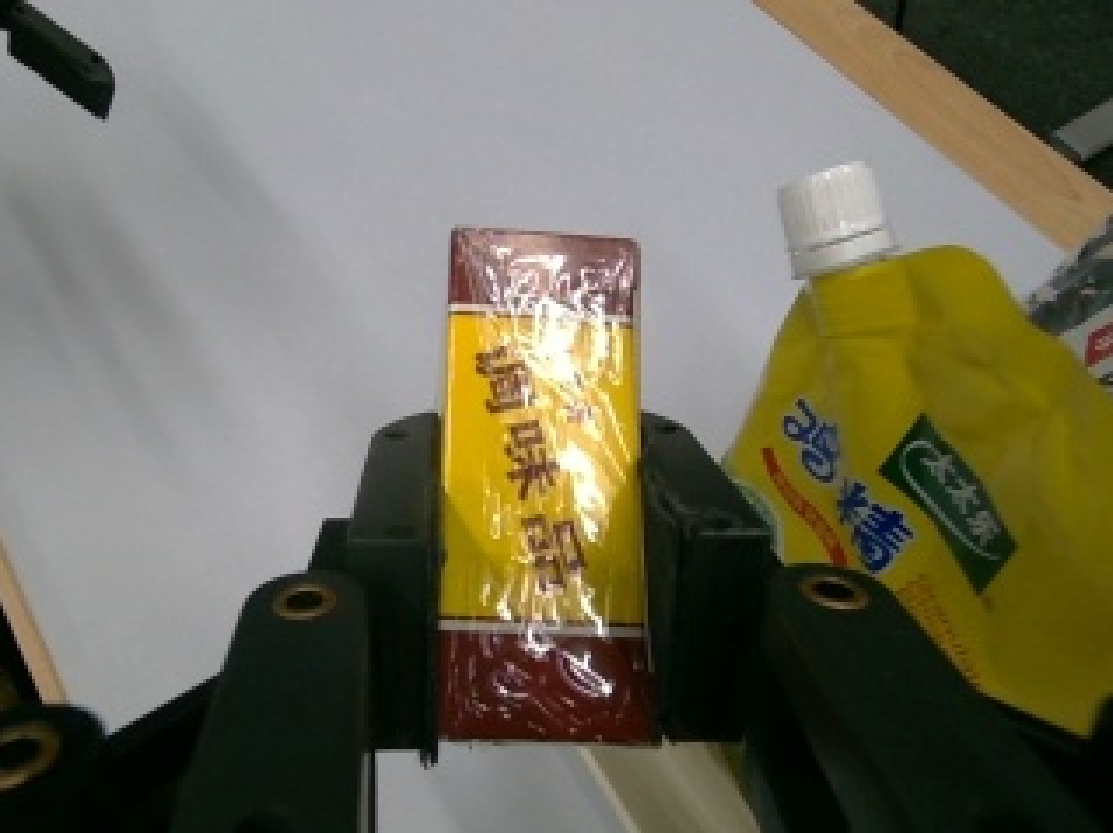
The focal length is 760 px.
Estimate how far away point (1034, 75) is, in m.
1.354
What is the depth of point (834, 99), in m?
0.431
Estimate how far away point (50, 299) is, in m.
0.388
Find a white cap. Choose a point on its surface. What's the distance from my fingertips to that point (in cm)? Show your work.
Where the fingertips would meet: pixel (520, 464), depth ≈ 11.2 cm
White cap: pixel (834, 229), depth ≈ 15.8 cm
Forward = object depth - fingertip depth = 15.8 - 11.2 = 4.6 cm
Right of the fingertips ≈ 6.9 cm
Down from the fingertips ≈ -4.6 cm
Distance = sqrt(forward^2 + right^2 + down^2) = sqrt(4.6^2 + 6.9^2 + (-4.6)^2) = 9.5 cm
